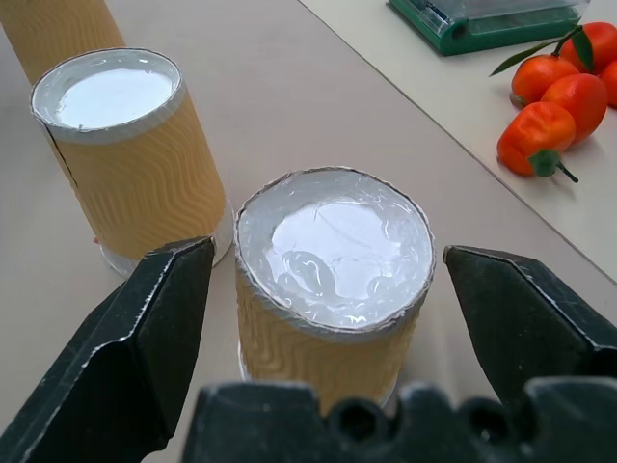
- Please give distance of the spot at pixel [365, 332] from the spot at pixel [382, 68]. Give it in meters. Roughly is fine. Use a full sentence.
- The spot at pixel [382, 68] lies at a distance from the spot at pixel [365, 332] of about 0.31 m.
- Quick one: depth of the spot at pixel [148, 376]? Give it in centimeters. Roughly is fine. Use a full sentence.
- The depth of the spot at pixel [148, 376] is 6 cm.
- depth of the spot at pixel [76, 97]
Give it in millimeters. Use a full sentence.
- From the lens, the spot at pixel [76, 97] is about 144 mm away.
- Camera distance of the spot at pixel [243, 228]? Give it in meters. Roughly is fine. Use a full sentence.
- The depth of the spot at pixel [243, 228] is 0.10 m.
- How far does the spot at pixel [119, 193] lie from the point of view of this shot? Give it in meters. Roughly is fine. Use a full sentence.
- From where the picture was taken, the spot at pixel [119, 193] is about 0.15 m away.
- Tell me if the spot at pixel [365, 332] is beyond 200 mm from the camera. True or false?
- False
